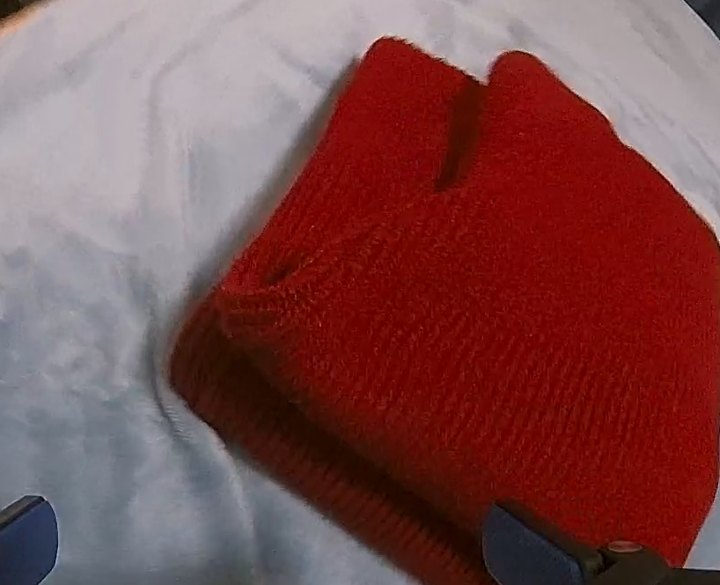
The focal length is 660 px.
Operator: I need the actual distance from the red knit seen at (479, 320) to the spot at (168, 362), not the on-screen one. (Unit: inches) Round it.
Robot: 5
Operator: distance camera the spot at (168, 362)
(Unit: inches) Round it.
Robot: 9
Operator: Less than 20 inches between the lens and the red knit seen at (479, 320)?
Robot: yes
